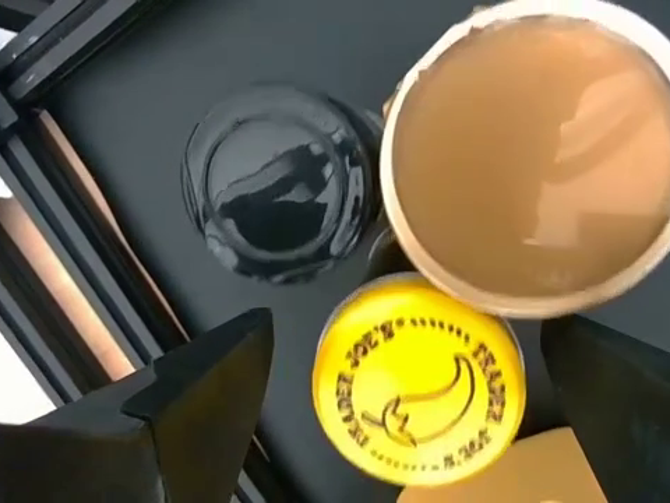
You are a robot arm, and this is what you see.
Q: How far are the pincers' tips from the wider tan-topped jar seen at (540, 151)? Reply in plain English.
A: From the end effector fingertips to the wider tan-topped jar seen at (540, 151) it is 0.052 m.
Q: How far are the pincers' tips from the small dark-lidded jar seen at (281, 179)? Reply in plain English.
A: From the end effector fingertips to the small dark-lidded jar seen at (281, 179) it is 0.047 m.
